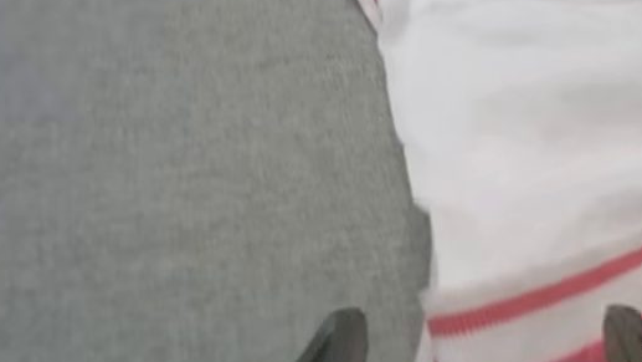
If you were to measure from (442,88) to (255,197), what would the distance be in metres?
0.054

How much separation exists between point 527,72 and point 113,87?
10.6 centimetres

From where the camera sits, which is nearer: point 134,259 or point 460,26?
point 134,259

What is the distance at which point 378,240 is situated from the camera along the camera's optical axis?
0.461 ft

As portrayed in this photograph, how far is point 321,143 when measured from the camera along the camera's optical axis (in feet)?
0.521

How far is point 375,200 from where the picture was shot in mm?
147

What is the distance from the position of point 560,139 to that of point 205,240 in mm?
86

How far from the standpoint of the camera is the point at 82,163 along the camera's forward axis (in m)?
0.161

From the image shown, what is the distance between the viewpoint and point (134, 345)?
0.131 meters

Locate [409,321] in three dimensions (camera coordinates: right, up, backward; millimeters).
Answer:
(18, -30, -128)

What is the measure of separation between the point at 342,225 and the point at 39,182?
6.9cm

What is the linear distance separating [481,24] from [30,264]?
0.123 metres

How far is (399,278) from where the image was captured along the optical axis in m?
0.135

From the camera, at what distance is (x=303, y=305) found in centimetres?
13.3

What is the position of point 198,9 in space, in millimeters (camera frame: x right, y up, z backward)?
(-33, 48, -194)

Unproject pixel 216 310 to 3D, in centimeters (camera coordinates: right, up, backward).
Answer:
(-2.1, -2.7, -13.4)

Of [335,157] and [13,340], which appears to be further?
[335,157]

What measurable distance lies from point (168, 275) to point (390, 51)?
0.268 ft

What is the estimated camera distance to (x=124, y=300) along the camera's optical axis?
0.137m

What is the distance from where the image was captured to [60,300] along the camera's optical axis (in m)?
0.139

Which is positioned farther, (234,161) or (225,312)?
(234,161)
